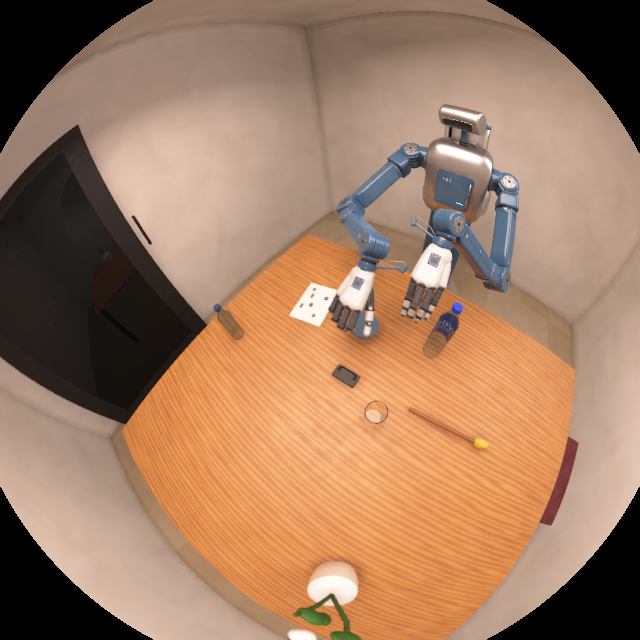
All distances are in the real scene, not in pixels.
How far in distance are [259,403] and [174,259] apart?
144.9 centimetres

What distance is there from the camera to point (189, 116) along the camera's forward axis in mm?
878

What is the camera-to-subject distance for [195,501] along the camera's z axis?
21.61 inches

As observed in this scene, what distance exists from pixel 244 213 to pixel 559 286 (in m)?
3.446

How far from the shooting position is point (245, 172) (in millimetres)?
1578

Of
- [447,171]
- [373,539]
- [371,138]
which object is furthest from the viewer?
[371,138]

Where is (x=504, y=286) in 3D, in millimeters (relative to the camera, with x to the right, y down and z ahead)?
(759, -138, 660)

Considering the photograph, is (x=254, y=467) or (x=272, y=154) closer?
(x=254, y=467)

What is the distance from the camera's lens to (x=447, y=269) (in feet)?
1.778

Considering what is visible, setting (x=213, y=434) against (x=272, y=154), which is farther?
(x=272, y=154)

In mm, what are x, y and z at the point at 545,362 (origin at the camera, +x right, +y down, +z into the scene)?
(1132, 213, 652)

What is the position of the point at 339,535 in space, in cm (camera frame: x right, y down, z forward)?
(6.5, 72.0, 46.8)

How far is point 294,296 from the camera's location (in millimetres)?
1064

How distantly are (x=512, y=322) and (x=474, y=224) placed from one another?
1072 mm

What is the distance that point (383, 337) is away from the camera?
877 millimetres

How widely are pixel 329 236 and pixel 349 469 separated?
8.005 feet

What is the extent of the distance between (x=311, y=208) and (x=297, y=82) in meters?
1.641

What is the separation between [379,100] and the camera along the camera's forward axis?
1274 millimetres

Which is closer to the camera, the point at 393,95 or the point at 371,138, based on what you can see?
the point at 393,95

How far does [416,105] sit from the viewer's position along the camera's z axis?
3.722ft

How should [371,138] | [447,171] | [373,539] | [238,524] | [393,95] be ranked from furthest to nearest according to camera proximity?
[371,138] → [393,95] → [447,171] → [238,524] → [373,539]

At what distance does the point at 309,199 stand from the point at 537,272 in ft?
9.317

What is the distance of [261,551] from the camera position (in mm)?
436
